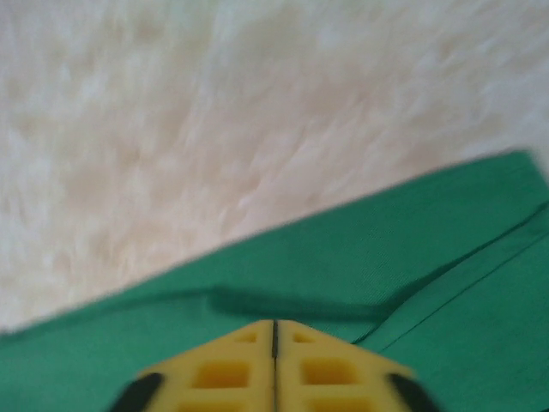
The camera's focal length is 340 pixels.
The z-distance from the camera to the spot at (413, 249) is 0.224 m.
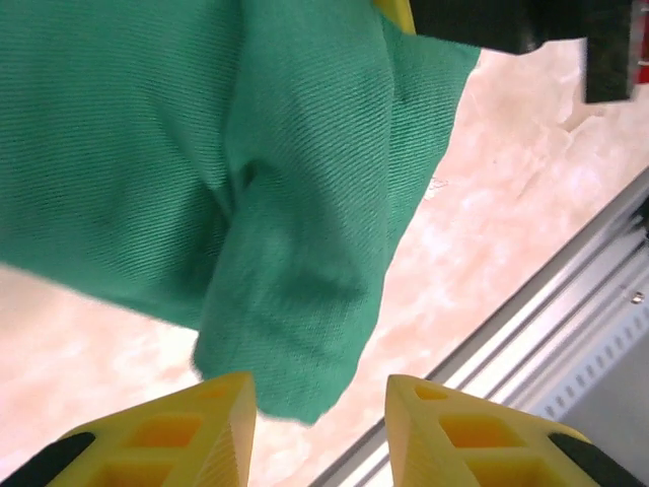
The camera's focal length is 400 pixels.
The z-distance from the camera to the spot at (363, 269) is 0.117 m.
